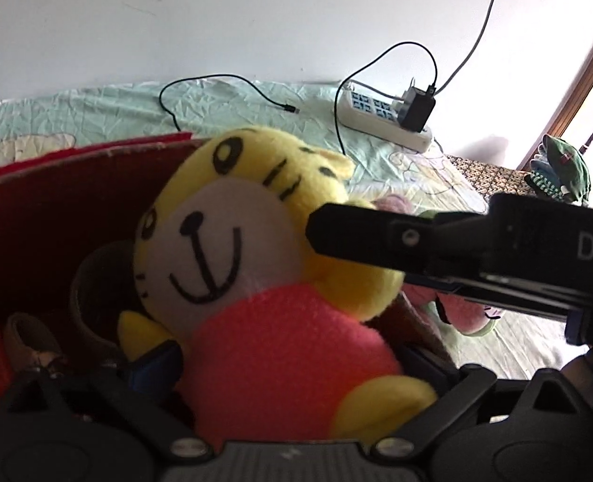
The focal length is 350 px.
Of the two, pixel (20,275) and pixel (527,155), the one nearest the camera is pixel (20,275).
The estimated depth of pixel (185,29) from the camera is 451 mm.
Taking depth into account, pixel (63,389) and pixel (275,399) are 64 mm apart.
The camera sees pixel (504,267) at a depth of 62 mm.
From the viewpoint of this photo, pixel (456,29) is 627 mm away.
The camera sees pixel (63,389) at a depth of 74 mm.
